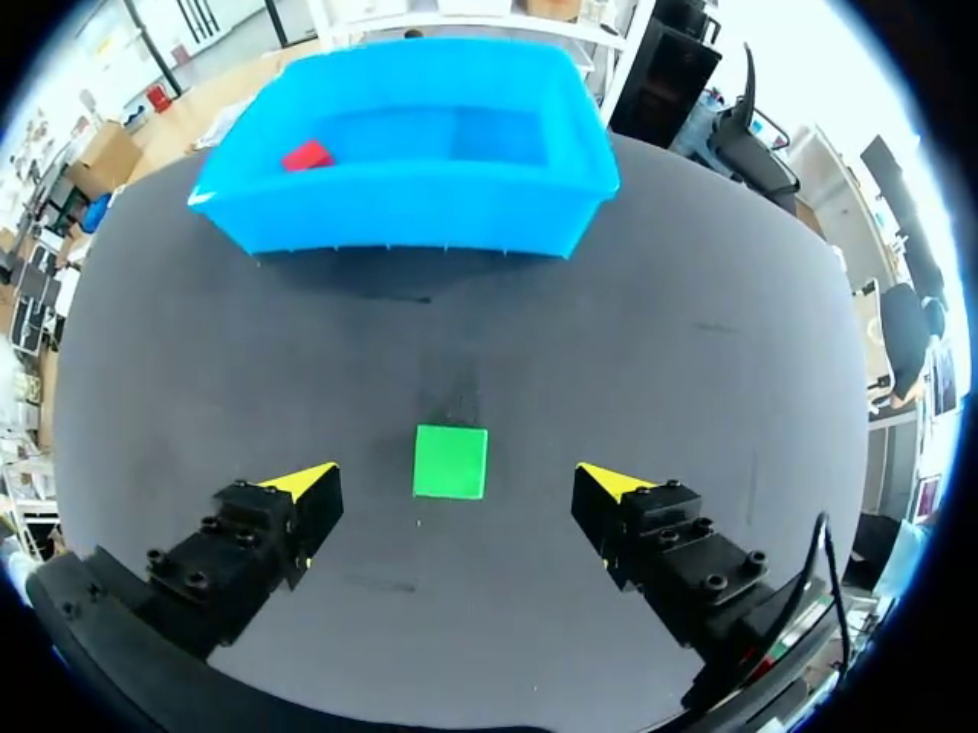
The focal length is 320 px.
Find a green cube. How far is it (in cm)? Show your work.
Position in the image: (450, 454)
Endpoints: (414, 460), (484, 464)
Apparent size = √((484 - 414)² + (464 - 460)²) = 70 px
True size ≈ 2.8 cm
Depth = focal length · true size / apparent size = 320 · 2.8 / 70 = 12.8 cm
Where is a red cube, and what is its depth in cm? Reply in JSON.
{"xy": [310, 153], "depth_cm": 16.4}
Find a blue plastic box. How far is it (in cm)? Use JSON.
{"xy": [463, 141], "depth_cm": 20.1}
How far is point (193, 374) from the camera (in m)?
0.156
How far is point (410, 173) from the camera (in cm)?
11.5
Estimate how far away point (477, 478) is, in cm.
12.4
